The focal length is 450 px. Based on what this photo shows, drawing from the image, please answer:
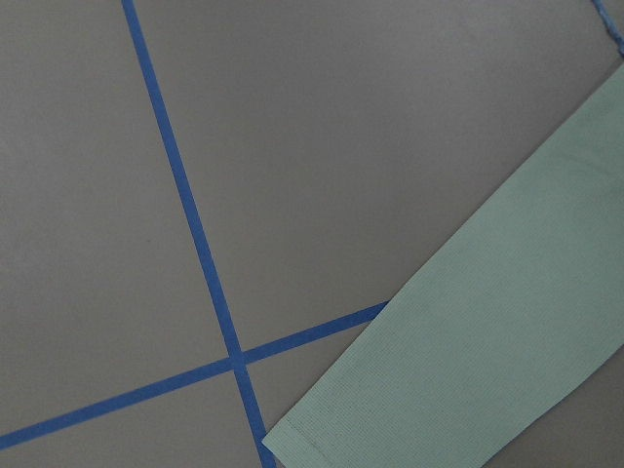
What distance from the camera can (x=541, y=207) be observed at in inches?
14.50

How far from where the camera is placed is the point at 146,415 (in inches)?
13.31

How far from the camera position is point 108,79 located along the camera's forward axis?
1.294 ft

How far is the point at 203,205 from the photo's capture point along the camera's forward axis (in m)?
0.371

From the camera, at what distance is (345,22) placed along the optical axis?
40.5 centimetres

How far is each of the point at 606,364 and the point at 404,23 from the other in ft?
1.070

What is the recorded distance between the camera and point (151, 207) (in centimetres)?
37.1

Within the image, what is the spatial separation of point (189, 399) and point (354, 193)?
0.671ft

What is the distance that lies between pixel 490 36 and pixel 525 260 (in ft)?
0.659

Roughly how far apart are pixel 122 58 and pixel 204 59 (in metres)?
0.072

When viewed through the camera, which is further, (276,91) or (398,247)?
(276,91)

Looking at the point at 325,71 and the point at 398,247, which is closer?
the point at 398,247

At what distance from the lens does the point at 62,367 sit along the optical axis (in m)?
0.346

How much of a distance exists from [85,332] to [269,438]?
163mm

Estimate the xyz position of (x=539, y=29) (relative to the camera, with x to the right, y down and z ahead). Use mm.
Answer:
(202, -184, 401)

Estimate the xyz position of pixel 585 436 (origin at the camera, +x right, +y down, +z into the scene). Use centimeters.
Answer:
(20.2, 14.8, 33.3)

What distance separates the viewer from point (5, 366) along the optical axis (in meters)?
0.346

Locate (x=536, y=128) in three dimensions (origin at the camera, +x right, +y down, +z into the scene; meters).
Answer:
(0.189, -0.092, 0.383)

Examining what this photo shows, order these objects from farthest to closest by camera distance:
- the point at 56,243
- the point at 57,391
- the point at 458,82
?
the point at 458,82
the point at 56,243
the point at 57,391

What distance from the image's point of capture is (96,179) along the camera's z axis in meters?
0.376

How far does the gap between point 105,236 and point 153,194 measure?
50mm

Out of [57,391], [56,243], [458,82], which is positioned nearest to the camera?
[57,391]
